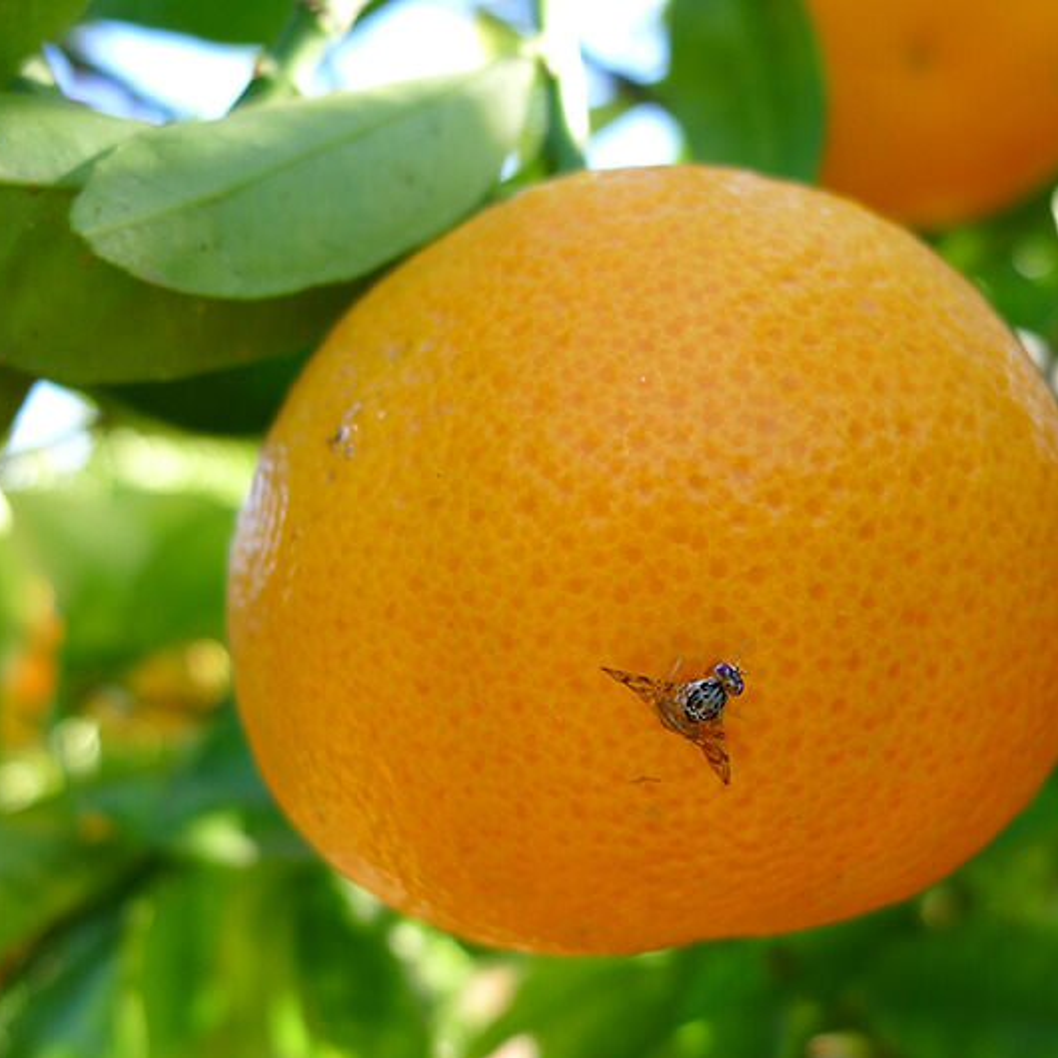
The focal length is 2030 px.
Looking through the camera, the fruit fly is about 146 millimetres away.
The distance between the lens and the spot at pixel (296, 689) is 164 millimetres.
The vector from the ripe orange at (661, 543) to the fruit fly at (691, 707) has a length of 13 millimetres.
